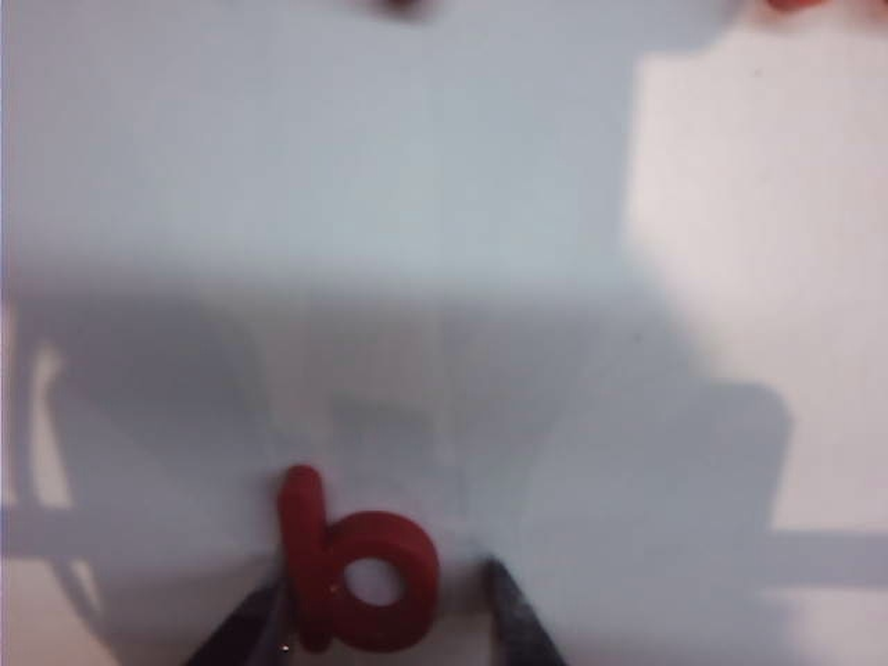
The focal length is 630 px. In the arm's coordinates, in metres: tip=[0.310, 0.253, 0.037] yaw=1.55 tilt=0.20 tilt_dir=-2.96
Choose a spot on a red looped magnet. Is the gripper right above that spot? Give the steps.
Red looped magnet: at (353, 570)
Going straight down, the gripper lands at: (393, 576)
Offset right in the image ~ -0.005 m
Offset up in the image ~ 0.003 m
Image right, in the arm's axes = (cos(yaw), sin(yaw)) = (cos(1.55), sin(1.55)) = (0.021, 1.000)
Image up, in the arm's axes = (-sin(yaw), cos(yaw)) = (-1.000, 0.021)
Move = offset right * image right + offset up * image up = -0.005 * (0.021, 1.000) + 0.003 * (-1.000, 0.021) = (-0.003, -0.005) m
Goal = tip + move = (0.310, 0.253) + (-0.003, -0.005) = (0.307, 0.248) m
Distance to move = sqrt((-0.003)**2 + (-0.005)**2) = 0.006 m
Lined up (within 0.02 m)? 0.006 < 0.02, so yes
